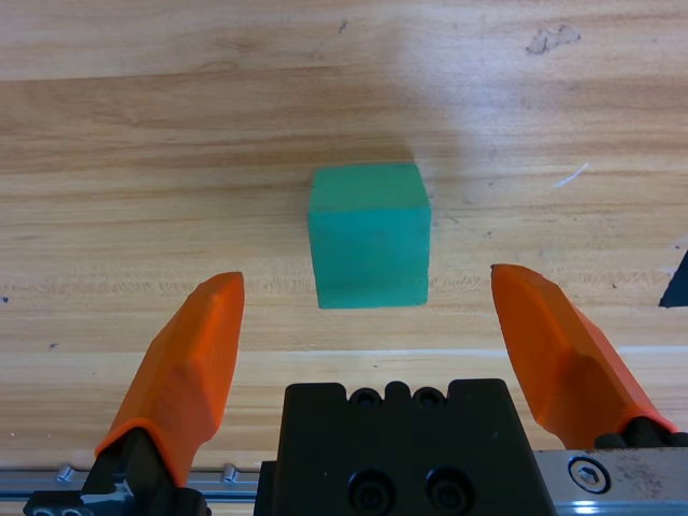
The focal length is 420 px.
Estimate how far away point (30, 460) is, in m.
0.293
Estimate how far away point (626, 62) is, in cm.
14.5
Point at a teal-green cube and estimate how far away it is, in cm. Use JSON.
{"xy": [369, 210], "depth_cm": 13.6}
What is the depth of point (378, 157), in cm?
16.7
